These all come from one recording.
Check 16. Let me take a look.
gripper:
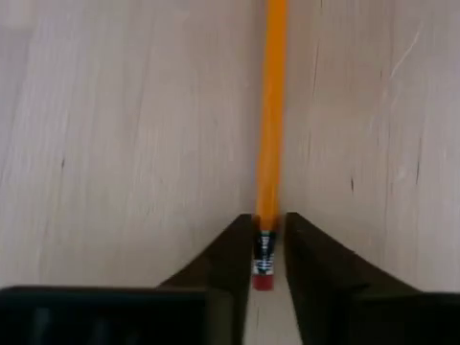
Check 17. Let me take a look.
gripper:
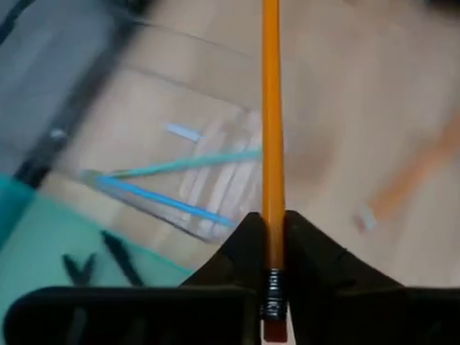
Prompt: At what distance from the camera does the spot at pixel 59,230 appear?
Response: 33.6 cm

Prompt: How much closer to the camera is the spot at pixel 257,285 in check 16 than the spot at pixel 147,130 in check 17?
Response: 27.6 cm

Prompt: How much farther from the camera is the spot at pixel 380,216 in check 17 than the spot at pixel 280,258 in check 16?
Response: 22.4 cm

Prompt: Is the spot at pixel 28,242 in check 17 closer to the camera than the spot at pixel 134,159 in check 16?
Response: No

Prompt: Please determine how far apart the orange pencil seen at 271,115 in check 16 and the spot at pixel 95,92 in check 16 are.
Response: 5.0 cm

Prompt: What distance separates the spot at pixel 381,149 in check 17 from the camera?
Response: 33.1 cm

